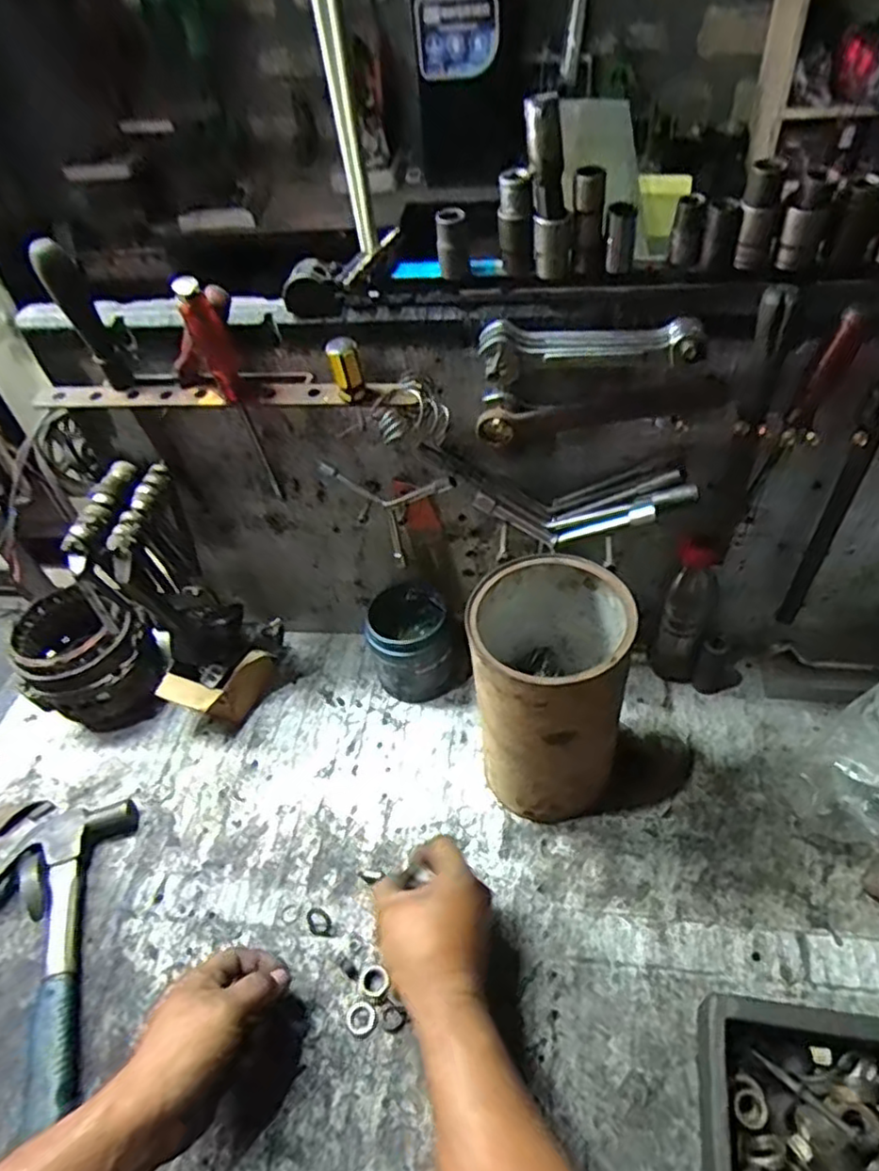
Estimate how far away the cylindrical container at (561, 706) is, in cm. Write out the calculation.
Opposite edges: (543, 554), (577, 817)
True size ≈ 23.6 cm
Size in pixels = √((577 − 543)² + (817 − 554)²) = 265 px
Focal length ≈ 680 px
Depth = focal length × true size / size in pixels = 680 × 23.6 / 265 = 60.6 cm
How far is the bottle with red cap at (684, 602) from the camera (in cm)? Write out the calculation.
Opposite edges: (709, 547), (664, 681)
True size ≈ 14.4 cm
Size in pixels = √((709 − 664)² + (681 − 547)²) = 141 px
Depth = focal length × true size / size in pixels = 680 × 14.4 / 141 = 69.4 cm
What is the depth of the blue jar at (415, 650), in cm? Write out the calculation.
Opposite edges: (415, 582), (415, 704)
True size ≈ 13.5 cm
Size in pixels = 704 − 582 = 122 px
Depth = focal length × true size / size in pixels = 680 × 13.5 / 122 = 75.2 cm
